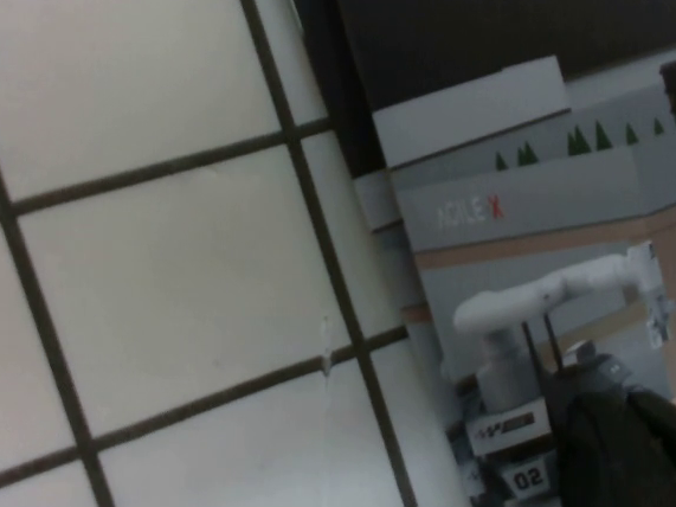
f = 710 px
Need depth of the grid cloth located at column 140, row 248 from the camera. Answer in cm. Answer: 15.6 centimeters
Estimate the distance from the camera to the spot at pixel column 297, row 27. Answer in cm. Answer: 16.8 centimeters
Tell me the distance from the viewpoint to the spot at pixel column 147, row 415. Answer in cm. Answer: 15.5 centimeters
